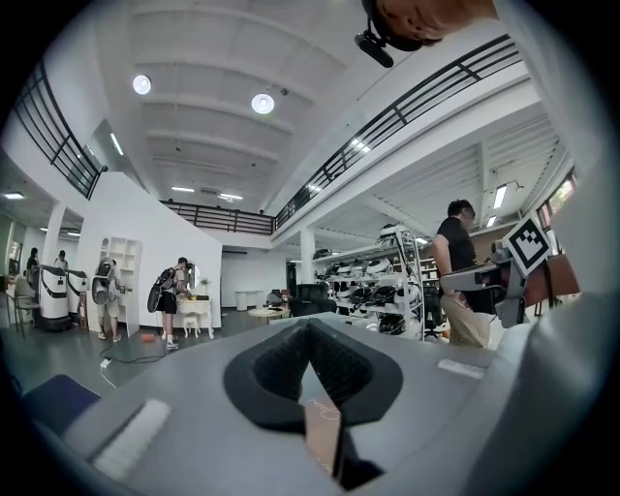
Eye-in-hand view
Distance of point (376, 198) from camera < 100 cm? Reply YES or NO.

NO

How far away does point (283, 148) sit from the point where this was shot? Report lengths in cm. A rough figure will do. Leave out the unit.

525

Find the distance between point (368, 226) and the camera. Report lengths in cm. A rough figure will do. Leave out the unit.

415

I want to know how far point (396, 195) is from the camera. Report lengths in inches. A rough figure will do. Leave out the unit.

99

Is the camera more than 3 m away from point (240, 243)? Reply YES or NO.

YES

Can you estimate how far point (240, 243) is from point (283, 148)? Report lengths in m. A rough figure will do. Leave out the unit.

4.13

